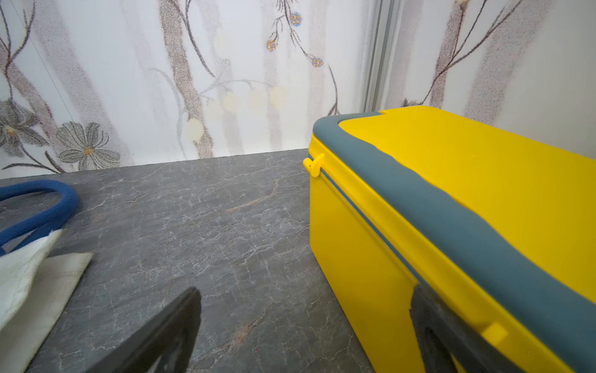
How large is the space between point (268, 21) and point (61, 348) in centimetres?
49.1

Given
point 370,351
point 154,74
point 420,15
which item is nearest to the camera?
point 370,351

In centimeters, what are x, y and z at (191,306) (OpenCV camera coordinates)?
(-4.7, 5.0, 8.9)

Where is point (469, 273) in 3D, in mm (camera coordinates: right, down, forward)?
(62, 32, 78)

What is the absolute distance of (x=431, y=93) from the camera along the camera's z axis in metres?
0.350

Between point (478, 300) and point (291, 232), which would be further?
point (291, 232)

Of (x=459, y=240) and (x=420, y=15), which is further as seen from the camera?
(x=420, y=15)

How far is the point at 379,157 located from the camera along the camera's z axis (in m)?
0.135

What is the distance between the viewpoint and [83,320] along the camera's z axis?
20.1 centimetres

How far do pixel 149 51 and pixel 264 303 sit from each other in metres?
0.440

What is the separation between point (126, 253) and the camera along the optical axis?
264 millimetres

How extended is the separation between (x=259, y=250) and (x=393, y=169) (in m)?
0.204

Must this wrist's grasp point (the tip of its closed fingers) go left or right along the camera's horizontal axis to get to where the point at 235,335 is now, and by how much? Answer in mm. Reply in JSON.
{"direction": "left", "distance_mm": 63}

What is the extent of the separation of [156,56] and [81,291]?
0.359 meters

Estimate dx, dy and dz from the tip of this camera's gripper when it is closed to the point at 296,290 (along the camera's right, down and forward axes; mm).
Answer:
(-7, 59, 132)

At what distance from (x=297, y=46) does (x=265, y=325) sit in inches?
17.62

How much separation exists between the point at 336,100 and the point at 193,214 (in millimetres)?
379

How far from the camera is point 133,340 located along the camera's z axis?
65 mm

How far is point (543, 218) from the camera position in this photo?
92 mm

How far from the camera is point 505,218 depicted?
92 millimetres

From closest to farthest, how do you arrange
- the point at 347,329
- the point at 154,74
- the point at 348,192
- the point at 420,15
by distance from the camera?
the point at 348,192 < the point at 347,329 < the point at 420,15 < the point at 154,74

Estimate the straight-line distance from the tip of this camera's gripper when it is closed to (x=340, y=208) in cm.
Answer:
7.8

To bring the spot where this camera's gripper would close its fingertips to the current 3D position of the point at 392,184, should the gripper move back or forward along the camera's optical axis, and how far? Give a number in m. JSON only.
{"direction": "forward", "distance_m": 0.018}

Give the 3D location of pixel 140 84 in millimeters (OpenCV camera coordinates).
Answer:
(-308, -171, 395)

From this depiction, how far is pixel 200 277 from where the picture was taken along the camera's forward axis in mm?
239

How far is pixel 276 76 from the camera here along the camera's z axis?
1.453 ft

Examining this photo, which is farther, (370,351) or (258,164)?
(258,164)
